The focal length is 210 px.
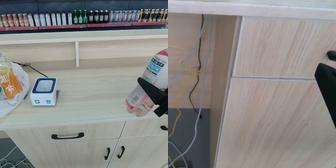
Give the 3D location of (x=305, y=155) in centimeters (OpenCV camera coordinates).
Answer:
(17.9, 24.8, 77.1)

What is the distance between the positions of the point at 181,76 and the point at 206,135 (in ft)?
1.192

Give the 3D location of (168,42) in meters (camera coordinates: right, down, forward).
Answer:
(-0.363, -0.181, 0.874)

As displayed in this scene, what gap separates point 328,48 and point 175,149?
3.171 feet

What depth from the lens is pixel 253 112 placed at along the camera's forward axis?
52.2 cm

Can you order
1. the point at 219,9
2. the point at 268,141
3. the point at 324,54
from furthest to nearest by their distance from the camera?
the point at 268,141 > the point at 324,54 > the point at 219,9

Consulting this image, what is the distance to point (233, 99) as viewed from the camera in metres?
0.465

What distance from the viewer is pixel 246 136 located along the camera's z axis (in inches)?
24.03

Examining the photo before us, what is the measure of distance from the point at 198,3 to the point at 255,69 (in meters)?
0.169

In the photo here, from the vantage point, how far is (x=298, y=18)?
0.322 metres

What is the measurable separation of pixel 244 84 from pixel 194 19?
507 mm

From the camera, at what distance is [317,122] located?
61.0 cm

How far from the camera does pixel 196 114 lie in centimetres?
121.0

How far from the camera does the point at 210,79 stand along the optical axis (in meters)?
1.074

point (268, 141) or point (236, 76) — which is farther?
point (268, 141)

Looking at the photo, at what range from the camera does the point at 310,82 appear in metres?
0.456

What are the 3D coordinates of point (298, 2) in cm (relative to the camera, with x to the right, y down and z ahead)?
(6.6, -11.7, 31.2)

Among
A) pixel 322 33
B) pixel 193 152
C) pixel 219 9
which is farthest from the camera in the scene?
pixel 193 152

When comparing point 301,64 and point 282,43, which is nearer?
point 282,43

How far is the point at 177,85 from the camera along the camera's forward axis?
1084mm

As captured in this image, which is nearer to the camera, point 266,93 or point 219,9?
point 219,9

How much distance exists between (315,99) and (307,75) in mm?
103

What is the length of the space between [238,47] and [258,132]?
13.02 inches
